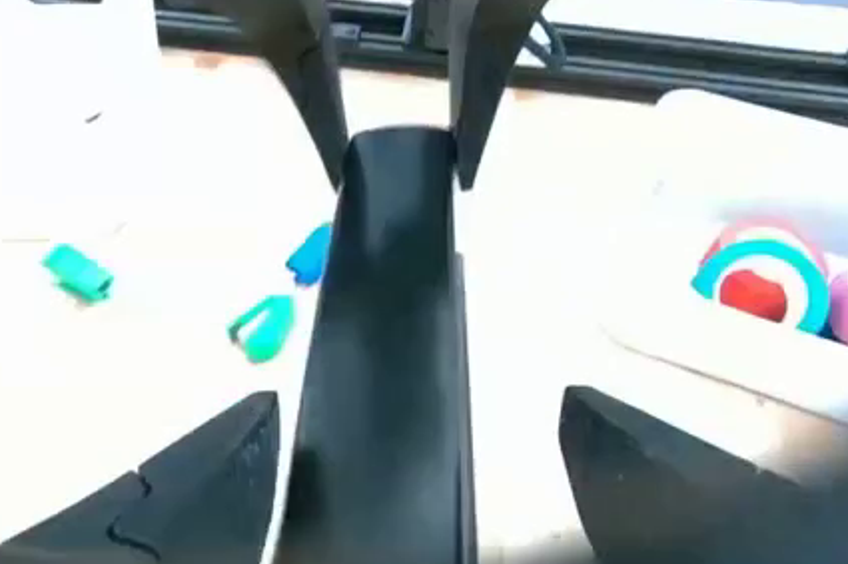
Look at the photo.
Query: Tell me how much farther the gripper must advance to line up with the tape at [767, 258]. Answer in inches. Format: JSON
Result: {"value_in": 8.8}
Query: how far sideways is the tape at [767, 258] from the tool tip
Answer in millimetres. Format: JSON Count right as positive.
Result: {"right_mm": 202}
